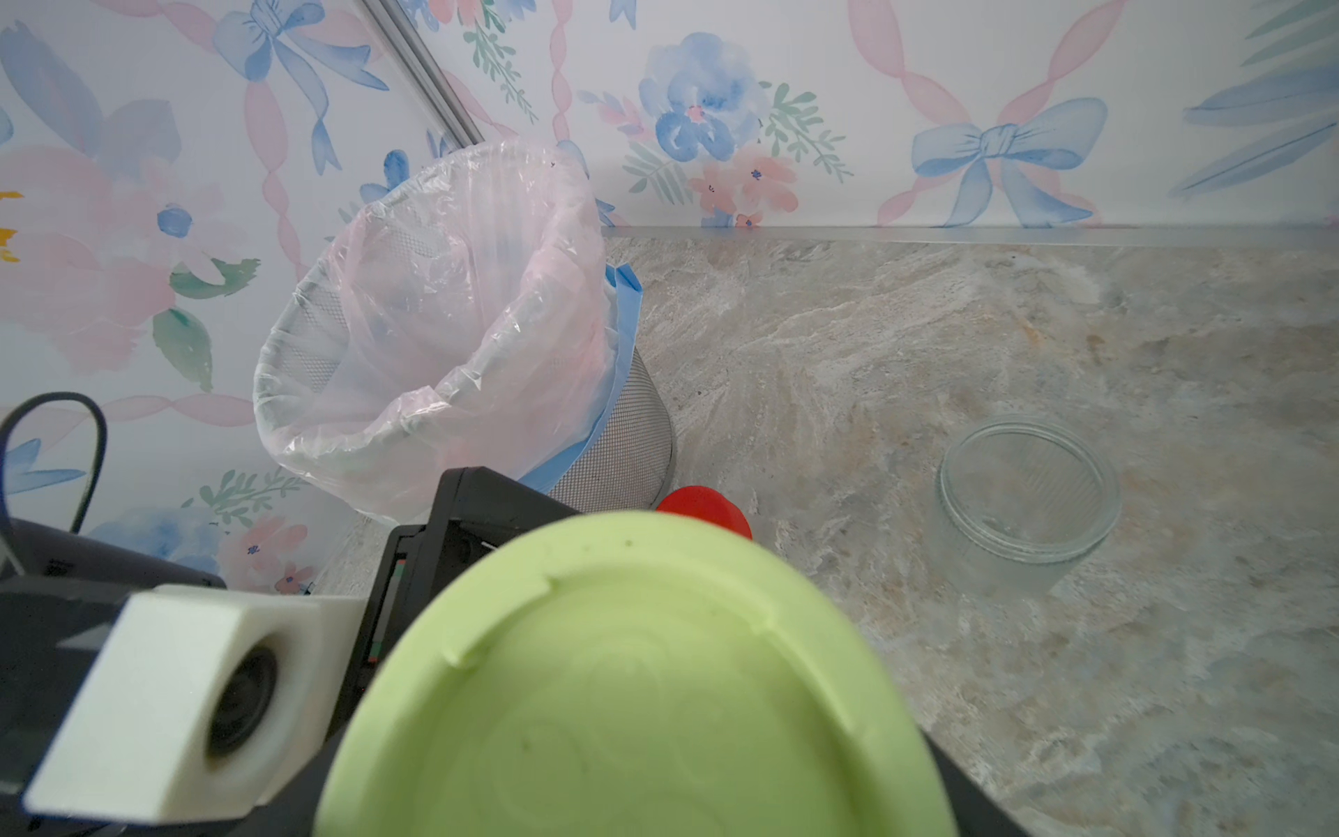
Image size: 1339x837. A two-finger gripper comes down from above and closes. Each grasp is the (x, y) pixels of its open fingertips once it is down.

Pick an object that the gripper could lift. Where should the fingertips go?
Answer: [[931, 471], [1097, 555]]

